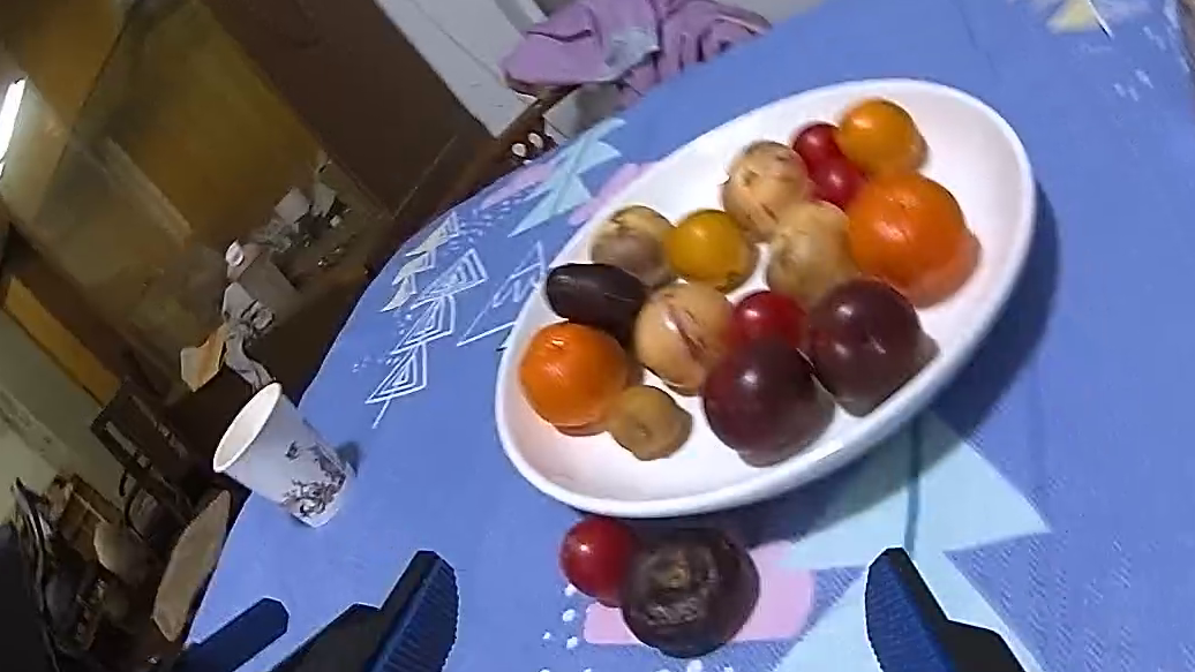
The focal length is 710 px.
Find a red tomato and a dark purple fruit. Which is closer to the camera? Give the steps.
Red tomato: pixel (596, 555), depth ≈ 24.4 cm
Dark purple fruit: pixel (596, 296), depth ≈ 29.6 cm
Compare the depths: 24.4 < 29.6
Closer to the camera: red tomato
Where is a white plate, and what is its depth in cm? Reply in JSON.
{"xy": [1008, 171], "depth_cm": 24.2}
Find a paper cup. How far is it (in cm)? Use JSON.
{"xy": [283, 455], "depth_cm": 40.9}
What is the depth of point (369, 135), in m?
1.25
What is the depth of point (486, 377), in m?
0.44
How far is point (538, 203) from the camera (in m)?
0.58
